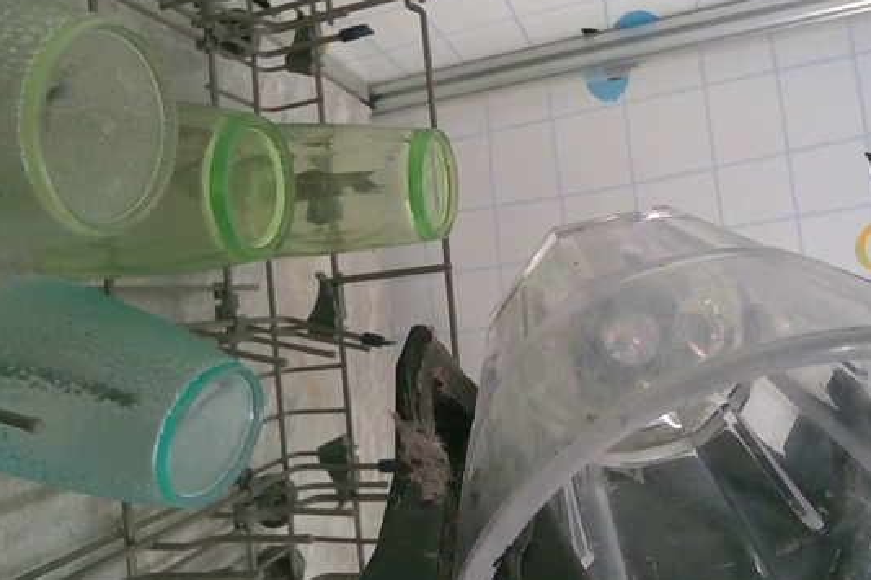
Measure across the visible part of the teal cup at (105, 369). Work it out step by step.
Real span ≈ 6.9 cm
Edge pixels: (70, 491), (125, 303)
Apparent span = √((125 − 70)² + (491 − 303)²) = 196 px
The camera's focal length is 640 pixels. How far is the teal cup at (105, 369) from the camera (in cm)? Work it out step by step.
Distance from the camera = focal length × real span / apparent span = 640 × 6.9 / 196 = 22.5 cm
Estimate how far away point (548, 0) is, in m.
0.628
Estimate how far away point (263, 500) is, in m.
0.422
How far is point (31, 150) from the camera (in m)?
0.147
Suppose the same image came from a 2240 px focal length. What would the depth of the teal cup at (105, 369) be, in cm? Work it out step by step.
Distance from the camera = focal length × real span / apparent span = 2240 × 6.9 / 196 = 78.9 cm
